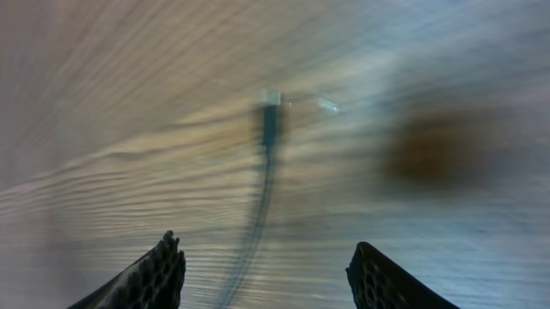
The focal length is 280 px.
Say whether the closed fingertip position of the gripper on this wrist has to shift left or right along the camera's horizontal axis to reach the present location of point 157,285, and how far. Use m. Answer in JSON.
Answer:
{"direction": "left", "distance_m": 0.029}

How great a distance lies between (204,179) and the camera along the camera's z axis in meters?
0.172

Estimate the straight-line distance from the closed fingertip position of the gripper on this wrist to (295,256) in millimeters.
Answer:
62

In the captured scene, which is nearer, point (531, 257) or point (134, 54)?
point (531, 257)

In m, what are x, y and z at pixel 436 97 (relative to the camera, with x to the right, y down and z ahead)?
(0.065, -0.022, 0.109)

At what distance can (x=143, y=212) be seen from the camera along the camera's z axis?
206 millimetres

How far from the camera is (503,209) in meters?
0.105

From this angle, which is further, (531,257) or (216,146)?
(216,146)

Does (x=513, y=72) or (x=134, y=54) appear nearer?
(x=513, y=72)

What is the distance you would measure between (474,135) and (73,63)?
26.6 cm

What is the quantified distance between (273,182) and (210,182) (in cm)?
4.3

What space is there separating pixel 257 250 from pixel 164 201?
0.076 meters

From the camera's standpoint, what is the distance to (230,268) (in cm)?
17.5

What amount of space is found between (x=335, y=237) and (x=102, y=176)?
189 mm

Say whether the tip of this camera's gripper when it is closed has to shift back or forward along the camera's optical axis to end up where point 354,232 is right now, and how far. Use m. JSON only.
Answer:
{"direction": "forward", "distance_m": 0.039}

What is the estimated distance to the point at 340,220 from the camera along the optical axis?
13.6 cm

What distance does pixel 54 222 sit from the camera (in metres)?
0.275

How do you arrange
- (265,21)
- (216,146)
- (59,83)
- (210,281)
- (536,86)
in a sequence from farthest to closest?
(59,83)
(210,281)
(216,146)
(265,21)
(536,86)

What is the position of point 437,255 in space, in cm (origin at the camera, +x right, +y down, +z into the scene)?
(7.1, 4.4, 11.8)

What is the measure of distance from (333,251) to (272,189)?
0.045m

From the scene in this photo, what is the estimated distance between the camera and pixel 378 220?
0.420ft

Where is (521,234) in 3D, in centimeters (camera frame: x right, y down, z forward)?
(9.4, 3.1, 10.4)

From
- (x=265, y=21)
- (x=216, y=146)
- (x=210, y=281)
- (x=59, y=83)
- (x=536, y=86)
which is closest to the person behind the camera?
(x=536, y=86)

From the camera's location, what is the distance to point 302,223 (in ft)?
0.480

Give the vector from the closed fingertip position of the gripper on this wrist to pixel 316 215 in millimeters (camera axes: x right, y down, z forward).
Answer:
(23, -4, 47)

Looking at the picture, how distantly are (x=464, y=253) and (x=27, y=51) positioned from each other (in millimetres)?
351

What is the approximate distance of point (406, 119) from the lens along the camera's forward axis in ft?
0.378
